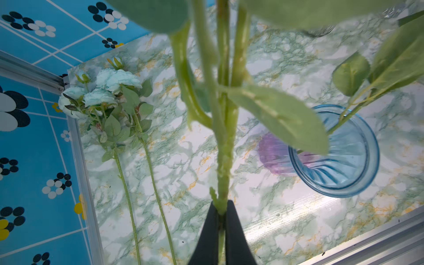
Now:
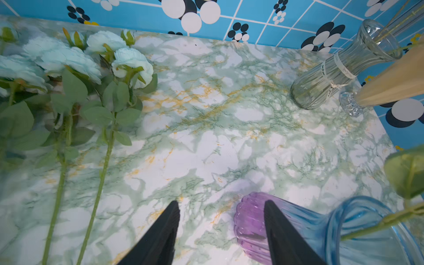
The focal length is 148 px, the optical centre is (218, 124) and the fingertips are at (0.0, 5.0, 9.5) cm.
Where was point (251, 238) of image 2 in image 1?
[276, 160]
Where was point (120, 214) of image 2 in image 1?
[183, 163]
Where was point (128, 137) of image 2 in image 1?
[171, 117]
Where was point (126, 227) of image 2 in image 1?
[189, 170]
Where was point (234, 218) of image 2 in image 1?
[259, 152]
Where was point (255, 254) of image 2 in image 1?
[282, 169]
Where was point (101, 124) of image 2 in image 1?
[153, 114]
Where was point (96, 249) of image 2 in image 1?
[177, 183]
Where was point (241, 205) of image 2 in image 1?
[263, 141]
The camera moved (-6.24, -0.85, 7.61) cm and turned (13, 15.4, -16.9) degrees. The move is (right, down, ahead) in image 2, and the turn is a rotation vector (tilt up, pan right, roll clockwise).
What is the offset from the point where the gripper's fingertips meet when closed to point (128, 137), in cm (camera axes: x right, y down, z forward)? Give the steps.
Same point in image 1: (171, 117)
Lens distortion: small
With the camera's turn undone = (171, 117) rotated by (-13, -15.4, 16.9) degrees = (122, 130)
Disparity in y = 130 − 137 = -7 px, too small to triangulate
Depth ≈ 26.6 cm
Right of the camera ≈ -16.3 cm
Down from the camera ≈ 2.2 cm
From the fingertips = (right, down, depth) − fingertips = (-16.3, 2.2, 26.6) − (0.0, 5.0, 9.5) = (-16.3, -2.8, 17.1) cm
If I closed now, would that point be between the fingertips? no
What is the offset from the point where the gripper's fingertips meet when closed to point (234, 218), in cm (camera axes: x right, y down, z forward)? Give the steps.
Same point in image 1: (259, 152)
Lens distortion: small
With the camera's turn undone = (259, 152) rotated by (-13, -15.4, 16.9) degrees = (205, 193)
Disparity in x = 205 − 234 = -29 px
Pixels from centre = 205 − 218 = -13 px
Depth = (focal length × move right − pixels from centre × move ahead) / disparity = (148 × (-6.24) − (-13) × 7.61) / (-29) = (-923.52 − (-98.93)) / (-29) = -824.59 / (-29) = 28.4 cm
Right of the camera ≈ 3.0 cm
Down from the camera ≈ 16.8 cm
From the fingertips = (right, down, depth) − fingertips = (3.0, 16.8, 28.4) − (0.0, 5.0, 9.5) = (3.0, 11.8, 18.9) cm
If I closed now, would that point be between the fingertips? no
